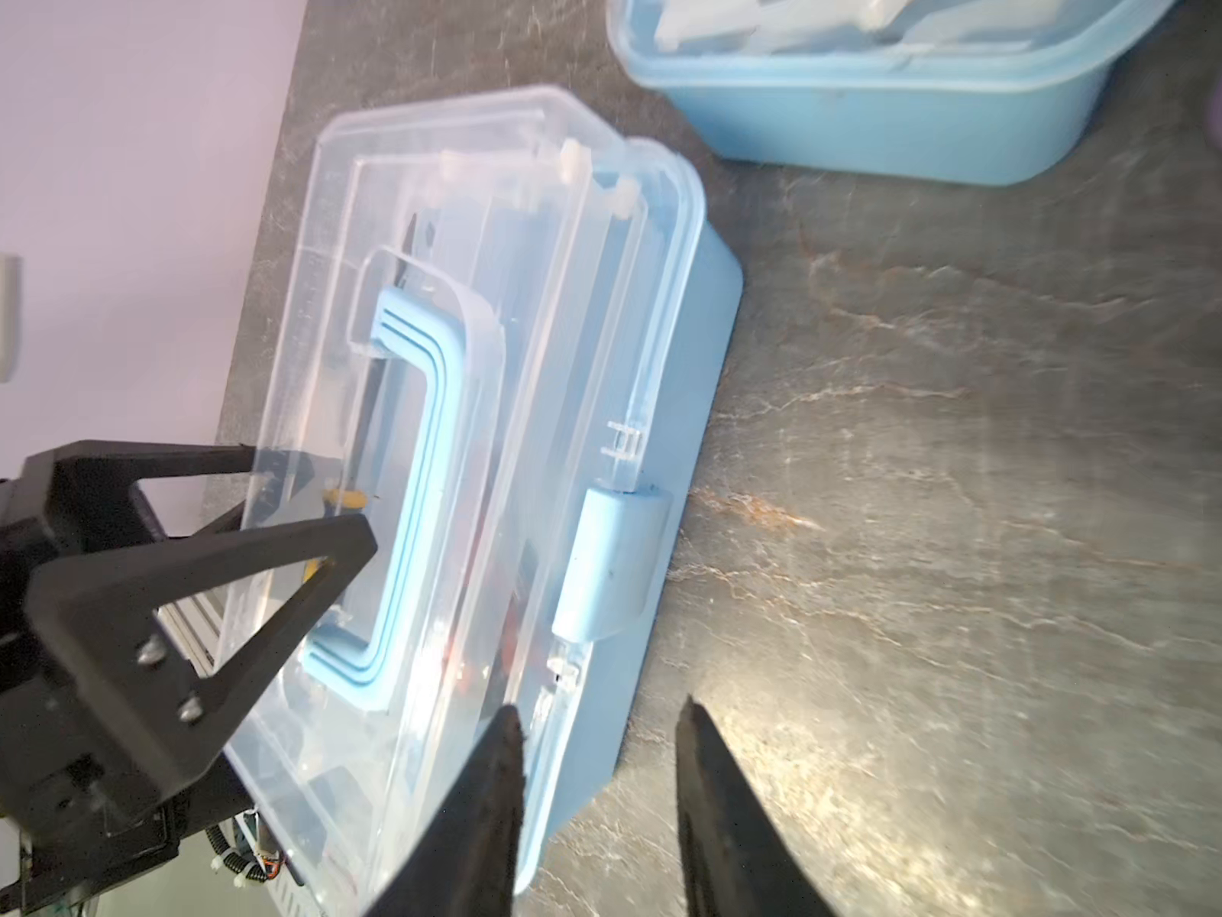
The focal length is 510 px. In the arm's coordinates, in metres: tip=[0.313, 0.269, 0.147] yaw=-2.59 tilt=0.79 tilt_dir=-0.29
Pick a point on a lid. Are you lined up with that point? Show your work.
Lid: pixel (690, 43)
Where the gripper would land if lowered vertically: (786, 610)
Error right in the image ~ -0.007 m
Error up in the image ~ 0.183 m
Image right, in the arm's axes = (cos(yaw), sin(yaw)) = (cos(-2.59), sin(-2.59)) = (-0.852, -0.524)
Image up, in the arm's axes = (-sin(yaw), cos(yaw)) = (0.524, -0.852)
Move = error right * image right + error up * image up = -0.007 * (-0.852, -0.524) + 0.183 * (0.524, -0.852) = (0.102, -0.152) m
Target = tip + move = (0.313, 0.269) + (0.102, -0.152) = (0.415, 0.117) m
Length of the move = sqrt(0.102**2 + (-0.152)**2) = 0.183 m
Lined up (within 0.02 m)? 0.183 >= 0.02, so no
